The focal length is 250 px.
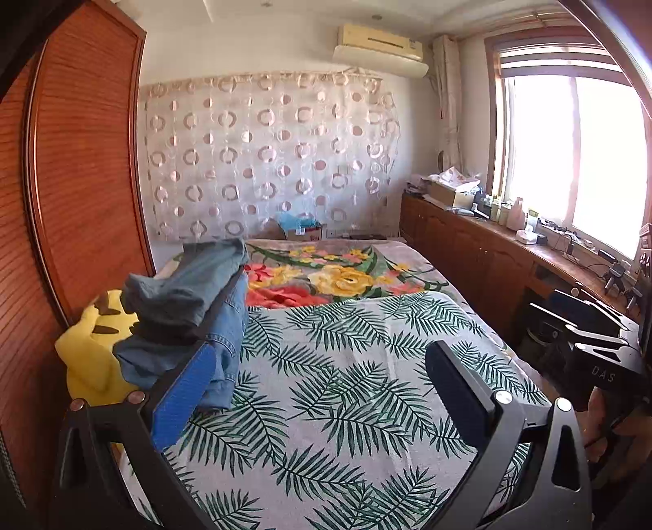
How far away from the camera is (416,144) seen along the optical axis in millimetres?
2050

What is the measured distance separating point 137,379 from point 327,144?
210.1 cm

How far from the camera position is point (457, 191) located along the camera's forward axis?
1.62m

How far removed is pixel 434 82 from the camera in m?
1.71

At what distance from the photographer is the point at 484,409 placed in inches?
2.39

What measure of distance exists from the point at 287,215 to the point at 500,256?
5.470 ft

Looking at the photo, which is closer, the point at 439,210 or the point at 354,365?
the point at 354,365

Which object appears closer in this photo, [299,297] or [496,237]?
[299,297]

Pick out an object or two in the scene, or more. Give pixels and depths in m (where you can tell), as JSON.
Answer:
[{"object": "bed", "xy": [346, 367], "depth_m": 0.381}, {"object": "yellow plush toy", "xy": [85, 347]}, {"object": "floral blanket", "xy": [338, 277], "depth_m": 1.217}, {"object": "low wooden cabinet", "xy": [489, 261], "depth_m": 1.343}, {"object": "slatted wooden wardrobe", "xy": [82, 183]}]

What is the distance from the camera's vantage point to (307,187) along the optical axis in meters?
2.05

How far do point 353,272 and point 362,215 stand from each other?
1.11m

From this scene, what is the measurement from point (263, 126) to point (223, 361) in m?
1.98

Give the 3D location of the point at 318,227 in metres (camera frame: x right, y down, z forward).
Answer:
(-0.005, -0.398, 2.055)

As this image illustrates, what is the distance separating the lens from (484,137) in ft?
5.02

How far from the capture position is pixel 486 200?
1.60 meters

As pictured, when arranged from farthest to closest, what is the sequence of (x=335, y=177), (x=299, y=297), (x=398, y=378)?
(x=335, y=177)
(x=299, y=297)
(x=398, y=378)

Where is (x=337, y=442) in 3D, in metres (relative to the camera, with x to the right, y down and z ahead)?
(0.022, 0.210, 0.268)

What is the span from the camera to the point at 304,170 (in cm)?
197.9
